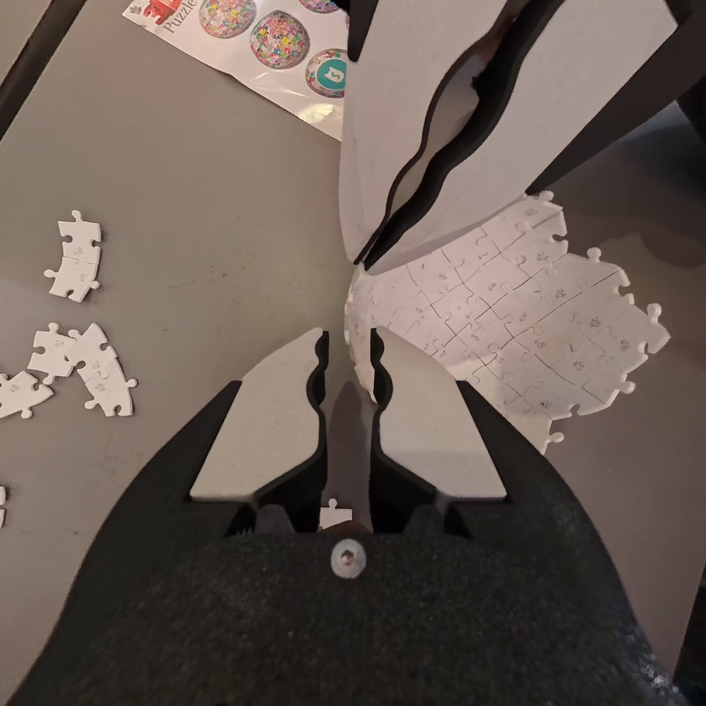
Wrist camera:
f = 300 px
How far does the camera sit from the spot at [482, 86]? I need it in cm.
It's 9.1 cm away.
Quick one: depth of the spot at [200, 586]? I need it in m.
It's roughly 0.046 m from the lens.
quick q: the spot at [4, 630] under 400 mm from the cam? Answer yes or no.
Yes.
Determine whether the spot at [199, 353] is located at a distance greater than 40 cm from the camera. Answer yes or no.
No.
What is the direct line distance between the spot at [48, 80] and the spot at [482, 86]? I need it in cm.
That's roughly 33.1 cm.
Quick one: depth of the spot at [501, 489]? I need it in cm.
It's roughly 6.4 cm from the lens.
